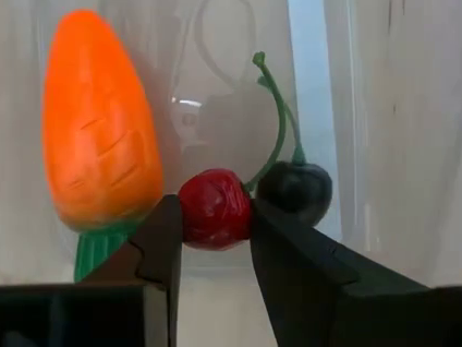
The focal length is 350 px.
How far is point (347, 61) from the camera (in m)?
0.124
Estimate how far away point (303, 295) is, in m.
0.071
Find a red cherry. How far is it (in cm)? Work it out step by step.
Pixel: (215, 199)
Endpoints: (214, 169), (214, 249)
Apparent span = 249 - 169 = 80 px
Physical span ≈ 2.3 cm
Distance from the camera = focal length · physical span / apparent span = 350 · 2.3 / 80 = 10.1 cm
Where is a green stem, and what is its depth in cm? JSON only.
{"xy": [258, 59], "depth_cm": 12.9}
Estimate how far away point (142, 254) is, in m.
0.069
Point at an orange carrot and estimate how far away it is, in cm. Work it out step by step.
Pixel: (104, 167)
Endpoints: (72, 12), (114, 221)
Apparent span = √((114 - 72)² + (221 - 12)²) = 213 px
Physical span ≈ 6.6 cm
Distance from the camera = focal length · physical span / apparent span = 350 · 6.6 / 213 = 10.8 cm
